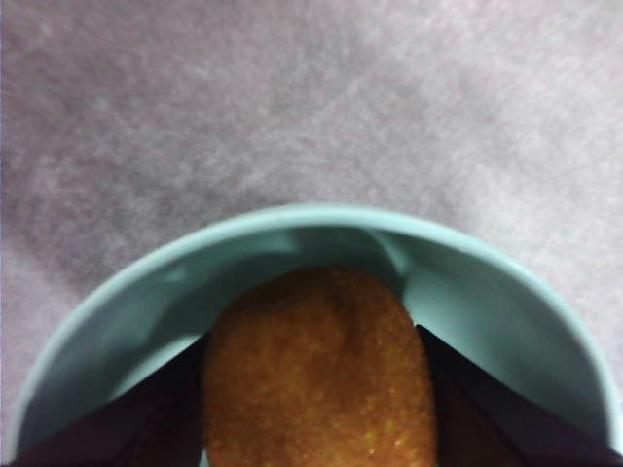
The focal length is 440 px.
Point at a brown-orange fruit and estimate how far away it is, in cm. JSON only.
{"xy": [320, 374], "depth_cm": 8.5}
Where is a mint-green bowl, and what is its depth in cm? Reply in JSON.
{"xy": [128, 293], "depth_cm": 9.7}
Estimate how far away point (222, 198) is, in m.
0.127
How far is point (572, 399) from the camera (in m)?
0.091
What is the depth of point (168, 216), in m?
0.128
